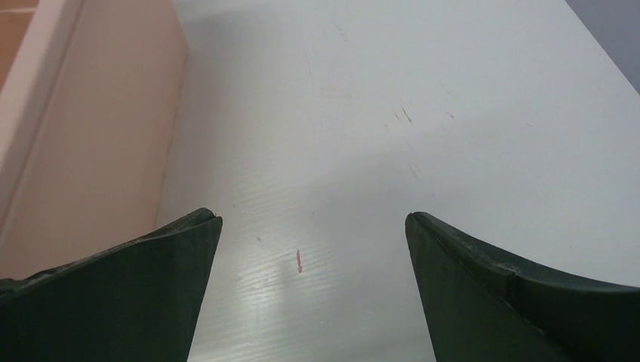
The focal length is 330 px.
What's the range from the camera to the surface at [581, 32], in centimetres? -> The depth is 28.7 cm.
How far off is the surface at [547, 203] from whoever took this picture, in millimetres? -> 232 mm or so.
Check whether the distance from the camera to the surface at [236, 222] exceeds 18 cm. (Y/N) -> Y
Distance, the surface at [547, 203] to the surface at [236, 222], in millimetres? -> About 228 mm, straight-line.
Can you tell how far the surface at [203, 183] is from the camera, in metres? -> Maybe 0.260 m.
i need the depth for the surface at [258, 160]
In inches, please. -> 10.4 in.
